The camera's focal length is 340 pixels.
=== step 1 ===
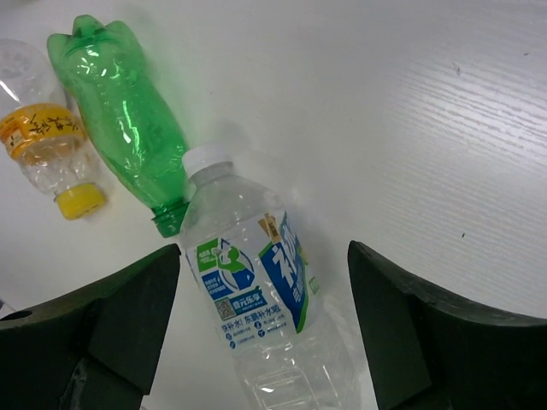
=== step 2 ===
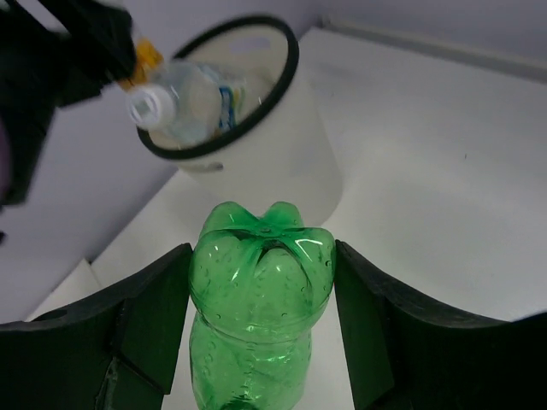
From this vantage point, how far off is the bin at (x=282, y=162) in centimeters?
34.5 cm
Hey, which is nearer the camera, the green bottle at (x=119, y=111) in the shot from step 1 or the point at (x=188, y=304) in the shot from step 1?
the green bottle at (x=119, y=111) in the shot from step 1
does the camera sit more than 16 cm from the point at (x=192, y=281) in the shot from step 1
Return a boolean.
true
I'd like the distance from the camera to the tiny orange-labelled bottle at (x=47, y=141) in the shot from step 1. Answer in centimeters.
26.0 cm
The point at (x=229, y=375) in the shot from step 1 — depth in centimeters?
26.8 cm
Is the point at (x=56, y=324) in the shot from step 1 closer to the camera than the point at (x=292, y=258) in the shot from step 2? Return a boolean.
true
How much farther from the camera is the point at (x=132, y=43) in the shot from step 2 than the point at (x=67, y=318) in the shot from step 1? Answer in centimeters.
20.7 cm
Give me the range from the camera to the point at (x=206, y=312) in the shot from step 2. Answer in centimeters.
12.2 cm
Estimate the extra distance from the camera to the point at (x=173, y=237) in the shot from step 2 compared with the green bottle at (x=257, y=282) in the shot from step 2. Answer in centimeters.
50.5 cm
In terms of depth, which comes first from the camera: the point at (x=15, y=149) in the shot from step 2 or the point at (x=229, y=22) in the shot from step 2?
the point at (x=15, y=149) in the shot from step 2
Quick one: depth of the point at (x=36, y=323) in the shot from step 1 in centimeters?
6.6 cm
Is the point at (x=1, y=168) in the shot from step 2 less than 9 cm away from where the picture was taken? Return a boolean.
false
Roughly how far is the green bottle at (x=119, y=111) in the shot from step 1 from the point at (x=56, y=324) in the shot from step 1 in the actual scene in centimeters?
19.3 cm
